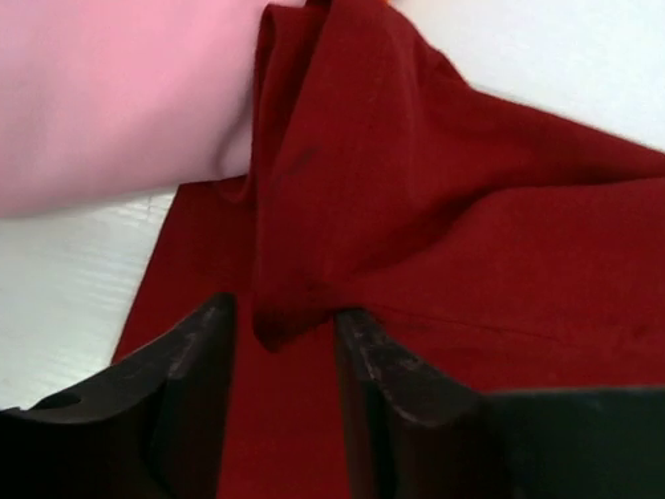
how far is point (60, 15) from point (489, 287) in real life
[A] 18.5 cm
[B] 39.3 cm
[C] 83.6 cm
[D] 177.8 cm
A
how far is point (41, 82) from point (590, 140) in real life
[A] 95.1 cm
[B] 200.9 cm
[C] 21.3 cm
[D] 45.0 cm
C
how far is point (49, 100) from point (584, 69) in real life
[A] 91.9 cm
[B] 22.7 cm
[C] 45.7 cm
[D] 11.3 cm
B
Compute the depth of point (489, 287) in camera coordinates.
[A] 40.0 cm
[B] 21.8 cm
B
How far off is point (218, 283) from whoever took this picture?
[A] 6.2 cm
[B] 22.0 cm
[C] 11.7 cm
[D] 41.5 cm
B
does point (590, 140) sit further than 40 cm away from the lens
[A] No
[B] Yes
A
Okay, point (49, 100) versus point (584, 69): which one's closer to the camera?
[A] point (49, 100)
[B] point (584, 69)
A
